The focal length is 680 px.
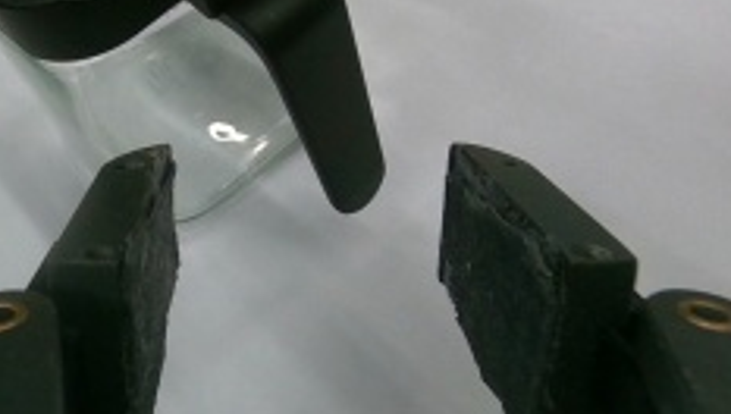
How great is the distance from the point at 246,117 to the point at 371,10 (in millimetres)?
53

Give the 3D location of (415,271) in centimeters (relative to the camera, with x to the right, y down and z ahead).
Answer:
(1.1, 1.5, 16.4)

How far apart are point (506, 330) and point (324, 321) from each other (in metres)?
0.078

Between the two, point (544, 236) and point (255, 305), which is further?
point (255, 305)

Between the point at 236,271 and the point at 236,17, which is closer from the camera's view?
the point at 236,17

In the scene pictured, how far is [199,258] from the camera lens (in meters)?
0.170

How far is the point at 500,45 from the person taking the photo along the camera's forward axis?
0.197m

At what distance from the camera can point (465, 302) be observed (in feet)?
0.319

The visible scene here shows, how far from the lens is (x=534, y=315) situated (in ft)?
0.259

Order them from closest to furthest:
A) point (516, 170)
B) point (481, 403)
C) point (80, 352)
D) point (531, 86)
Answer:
point (80, 352), point (516, 170), point (481, 403), point (531, 86)

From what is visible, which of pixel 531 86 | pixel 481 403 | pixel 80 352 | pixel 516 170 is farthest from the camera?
pixel 531 86

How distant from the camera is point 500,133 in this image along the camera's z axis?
18.2cm

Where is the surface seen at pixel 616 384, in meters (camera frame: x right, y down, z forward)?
(0.025, 0.018, 0.077)

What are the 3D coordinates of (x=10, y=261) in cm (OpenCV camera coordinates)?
(-9.6, 1.5, 17.4)

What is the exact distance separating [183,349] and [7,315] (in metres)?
0.097

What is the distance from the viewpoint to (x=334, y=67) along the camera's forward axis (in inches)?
4.80

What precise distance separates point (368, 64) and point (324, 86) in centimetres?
7.9

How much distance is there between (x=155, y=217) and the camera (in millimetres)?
81

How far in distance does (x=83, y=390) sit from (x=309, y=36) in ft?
0.228

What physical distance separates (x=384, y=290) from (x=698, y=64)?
10.1 cm

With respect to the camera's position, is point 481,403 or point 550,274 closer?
point 550,274

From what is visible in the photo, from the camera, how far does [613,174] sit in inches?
6.80

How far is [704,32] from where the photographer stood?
0.192m
